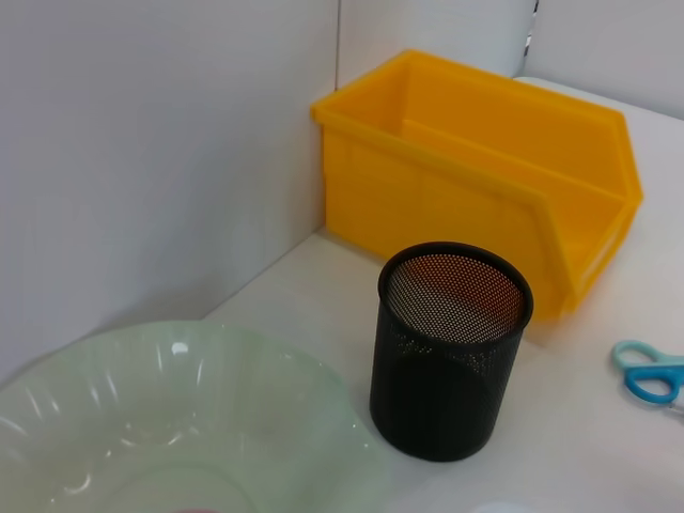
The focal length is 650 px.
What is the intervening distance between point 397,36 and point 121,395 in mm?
358

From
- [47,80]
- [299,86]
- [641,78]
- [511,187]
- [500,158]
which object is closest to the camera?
[47,80]

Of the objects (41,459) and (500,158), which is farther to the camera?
(500,158)

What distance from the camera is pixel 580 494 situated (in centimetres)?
37.9

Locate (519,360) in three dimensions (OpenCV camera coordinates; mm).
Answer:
(129, 71, 457)

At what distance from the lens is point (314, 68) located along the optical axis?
1.530 ft

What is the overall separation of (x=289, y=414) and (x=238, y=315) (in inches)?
4.72

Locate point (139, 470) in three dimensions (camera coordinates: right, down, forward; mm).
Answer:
(-113, 122, 378)

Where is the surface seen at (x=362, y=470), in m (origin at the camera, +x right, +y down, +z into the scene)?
(0.014, 0.110, 0.340)

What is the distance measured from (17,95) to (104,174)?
67 mm

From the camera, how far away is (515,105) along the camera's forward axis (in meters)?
0.522

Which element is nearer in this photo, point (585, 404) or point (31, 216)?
point (31, 216)

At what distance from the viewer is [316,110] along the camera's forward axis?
0.477 meters

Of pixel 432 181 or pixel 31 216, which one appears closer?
pixel 31 216

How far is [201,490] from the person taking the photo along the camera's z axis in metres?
0.372

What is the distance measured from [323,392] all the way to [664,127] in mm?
560

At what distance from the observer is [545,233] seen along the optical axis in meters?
0.412

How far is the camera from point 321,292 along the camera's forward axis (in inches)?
19.82

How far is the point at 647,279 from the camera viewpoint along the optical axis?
20.81 inches

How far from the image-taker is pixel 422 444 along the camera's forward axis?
1.259ft

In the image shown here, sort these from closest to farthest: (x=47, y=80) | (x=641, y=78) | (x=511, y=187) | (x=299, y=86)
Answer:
1. (x=47, y=80)
2. (x=511, y=187)
3. (x=299, y=86)
4. (x=641, y=78)

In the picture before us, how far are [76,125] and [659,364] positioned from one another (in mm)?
393

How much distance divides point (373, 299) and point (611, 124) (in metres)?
0.218
